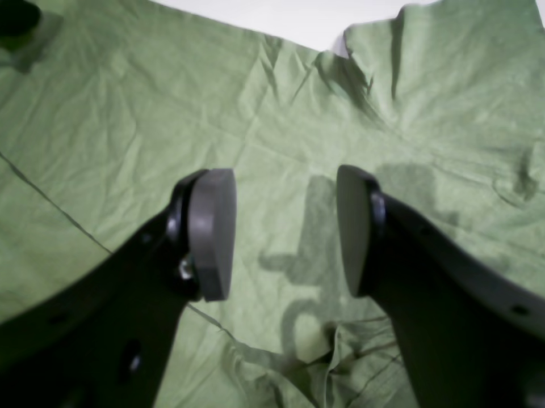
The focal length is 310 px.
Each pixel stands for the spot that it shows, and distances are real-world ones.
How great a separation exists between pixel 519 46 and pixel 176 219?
31.5 centimetres

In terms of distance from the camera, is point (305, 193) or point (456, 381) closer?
point (456, 381)

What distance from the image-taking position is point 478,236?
0.751ft

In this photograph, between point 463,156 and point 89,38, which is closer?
point 463,156

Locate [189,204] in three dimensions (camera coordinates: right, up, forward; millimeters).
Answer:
(-23, 0, 87)

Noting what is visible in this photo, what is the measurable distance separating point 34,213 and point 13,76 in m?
0.16

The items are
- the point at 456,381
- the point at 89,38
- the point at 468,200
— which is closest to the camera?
the point at 456,381

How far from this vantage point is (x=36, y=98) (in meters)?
0.33

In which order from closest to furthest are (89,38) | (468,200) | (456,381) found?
(456,381), (468,200), (89,38)

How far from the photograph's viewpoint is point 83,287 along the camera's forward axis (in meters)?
0.06

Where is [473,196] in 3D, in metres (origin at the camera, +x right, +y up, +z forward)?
(0.155, 0.006, 0.235)

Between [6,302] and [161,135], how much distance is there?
0.673ft

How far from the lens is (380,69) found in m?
0.27

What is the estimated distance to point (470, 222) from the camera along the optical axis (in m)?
0.23

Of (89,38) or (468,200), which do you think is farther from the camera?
(89,38)

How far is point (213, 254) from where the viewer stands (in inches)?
3.43

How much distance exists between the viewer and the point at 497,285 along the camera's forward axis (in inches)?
2.28

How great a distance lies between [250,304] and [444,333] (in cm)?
20.1

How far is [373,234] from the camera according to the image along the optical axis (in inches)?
3.33

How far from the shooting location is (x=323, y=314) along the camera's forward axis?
0.24 m

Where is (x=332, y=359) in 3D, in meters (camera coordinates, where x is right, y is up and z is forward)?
(0.043, -0.113, 0.223)

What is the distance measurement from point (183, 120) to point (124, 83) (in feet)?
0.26

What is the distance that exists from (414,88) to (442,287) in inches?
9.55
